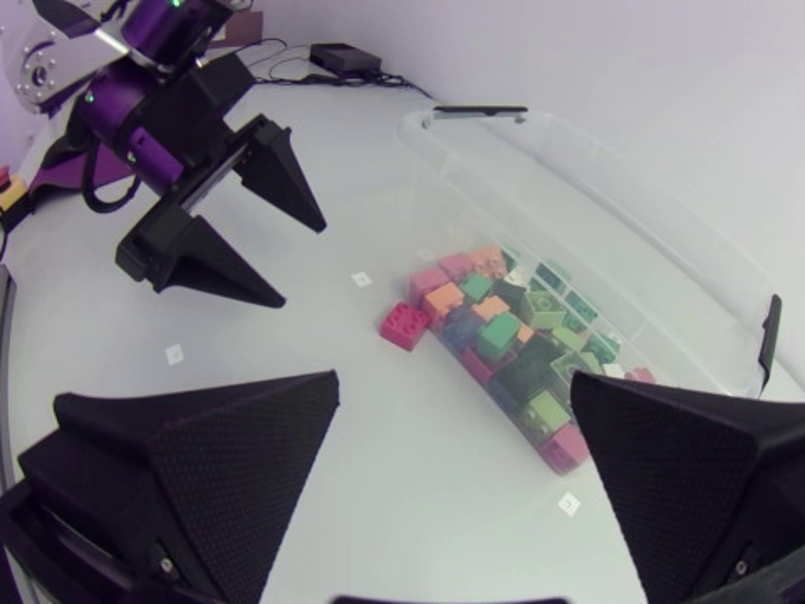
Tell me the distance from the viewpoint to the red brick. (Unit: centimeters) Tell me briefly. 32.2 cm.
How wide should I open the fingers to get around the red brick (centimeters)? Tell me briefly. Around 3.5 cm across.
